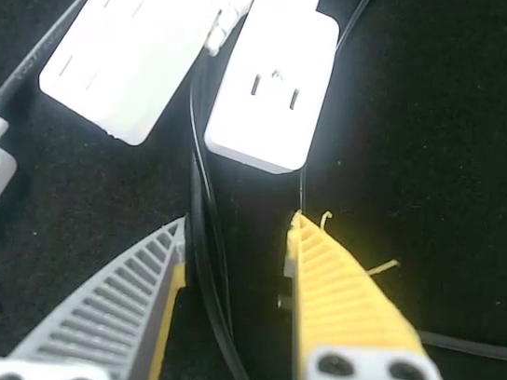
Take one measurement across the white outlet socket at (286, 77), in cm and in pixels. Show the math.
Actual size ≈ 3.1 cm
Edges: (229, 59), (326, 91)
Size in pixels = √((326 - 229)² + (91 - 59)²) = 102 px
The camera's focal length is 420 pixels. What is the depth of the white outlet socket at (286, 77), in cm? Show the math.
Depth = focal length · actual size / size in pixels = 420 · 3.1 / 102 = 12.8 cm
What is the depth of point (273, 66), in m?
0.126
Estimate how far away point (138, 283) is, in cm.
10.3
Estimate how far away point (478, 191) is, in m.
0.157
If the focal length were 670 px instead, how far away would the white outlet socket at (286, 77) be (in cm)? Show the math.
Depth = focal length · actual size / size in pixels = 670 · 3.1 / 102 = 20.4 cm
